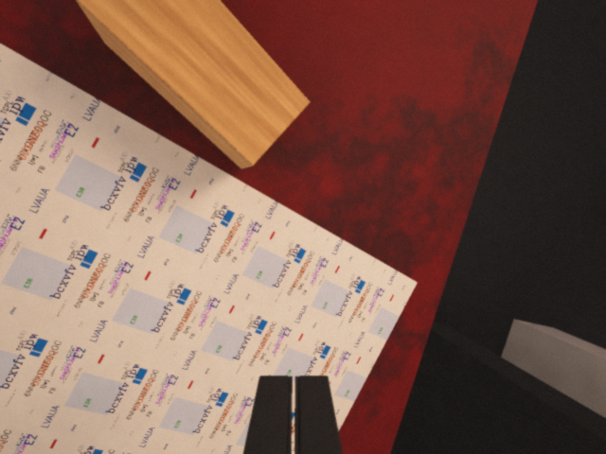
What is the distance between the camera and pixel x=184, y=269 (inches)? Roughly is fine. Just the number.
7
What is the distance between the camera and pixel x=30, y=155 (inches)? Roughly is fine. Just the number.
6
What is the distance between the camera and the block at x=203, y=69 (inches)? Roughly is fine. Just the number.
5
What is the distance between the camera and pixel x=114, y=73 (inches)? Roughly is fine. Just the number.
6
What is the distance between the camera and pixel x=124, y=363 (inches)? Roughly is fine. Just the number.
7
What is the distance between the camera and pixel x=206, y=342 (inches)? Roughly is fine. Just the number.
7
